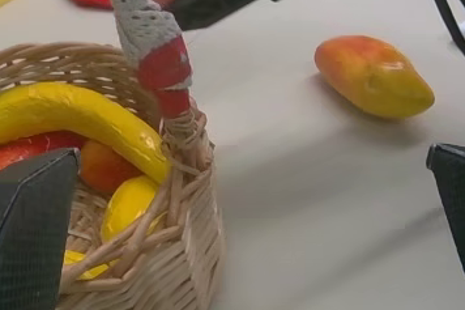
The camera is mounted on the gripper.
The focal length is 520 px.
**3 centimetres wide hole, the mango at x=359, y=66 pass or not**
No.

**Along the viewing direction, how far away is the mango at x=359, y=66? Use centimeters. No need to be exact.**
The camera is 41 centimetres from the mango at x=359, y=66.

